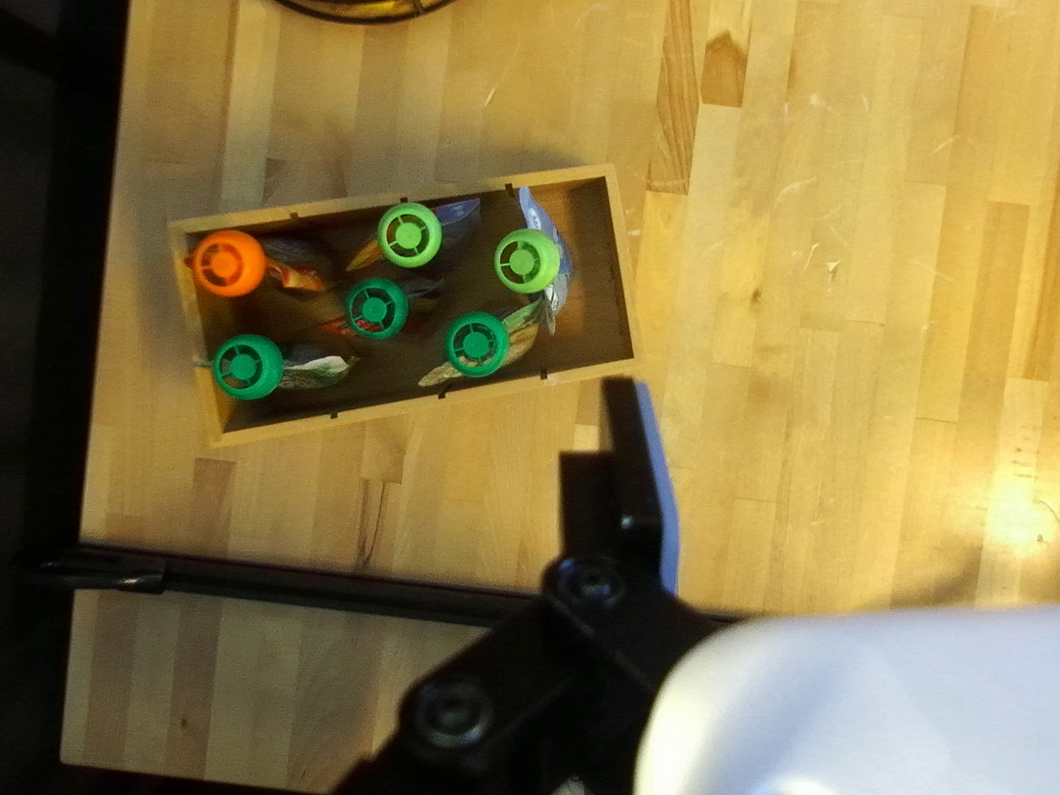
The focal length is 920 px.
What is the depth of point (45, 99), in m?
0.784
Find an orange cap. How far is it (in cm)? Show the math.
Pixel: (229, 261)
Edges: (203, 238), (253, 288)
Size in pixels = √((253 - 203)² + (288 - 238)²) = 71 px
Physical size ≈ 3.4 cm
Depth = focal length × physical size / size in pixels = 920 × 3.4 / 71 = 44.1 cm
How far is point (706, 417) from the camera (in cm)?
61.8
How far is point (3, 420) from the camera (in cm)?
76.0
